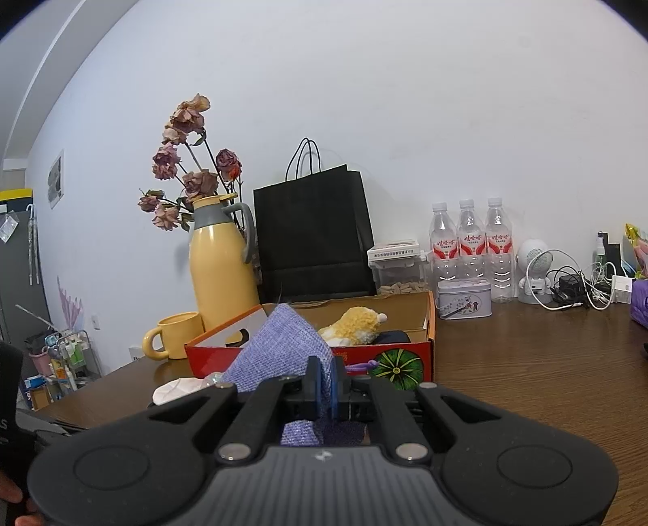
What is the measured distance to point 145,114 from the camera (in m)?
0.894

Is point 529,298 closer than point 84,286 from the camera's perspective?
Yes

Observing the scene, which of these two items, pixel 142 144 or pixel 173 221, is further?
pixel 142 144

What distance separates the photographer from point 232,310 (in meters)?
0.594

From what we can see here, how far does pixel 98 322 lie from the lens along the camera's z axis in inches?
53.21

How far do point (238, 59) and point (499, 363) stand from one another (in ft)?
3.382

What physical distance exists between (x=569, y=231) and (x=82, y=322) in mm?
2332

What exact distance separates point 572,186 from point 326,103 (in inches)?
25.06

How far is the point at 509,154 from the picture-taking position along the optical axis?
1.744ft

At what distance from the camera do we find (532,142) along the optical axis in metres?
0.500

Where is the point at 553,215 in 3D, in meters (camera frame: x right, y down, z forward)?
(0.519, -0.173, 0.520)

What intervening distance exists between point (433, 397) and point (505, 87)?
2.505 feet

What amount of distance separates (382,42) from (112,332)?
170.0 centimetres

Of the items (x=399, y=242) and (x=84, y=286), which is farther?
(x=84, y=286)

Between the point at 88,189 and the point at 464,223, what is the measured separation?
168.5cm

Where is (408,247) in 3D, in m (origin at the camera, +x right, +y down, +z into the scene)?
(0.149, -0.079, 0.521)

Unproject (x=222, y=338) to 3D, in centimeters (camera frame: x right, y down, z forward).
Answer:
(-16.5, 7.5, 46.4)

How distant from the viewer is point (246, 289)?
0.614 metres

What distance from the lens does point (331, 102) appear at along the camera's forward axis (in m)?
0.654

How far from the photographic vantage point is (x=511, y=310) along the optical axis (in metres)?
0.512

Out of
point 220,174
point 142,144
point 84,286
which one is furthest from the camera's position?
point 84,286

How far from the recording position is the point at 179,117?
18.31 inches

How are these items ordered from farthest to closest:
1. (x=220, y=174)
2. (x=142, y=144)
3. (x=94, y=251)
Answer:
(x=94, y=251) > (x=142, y=144) > (x=220, y=174)
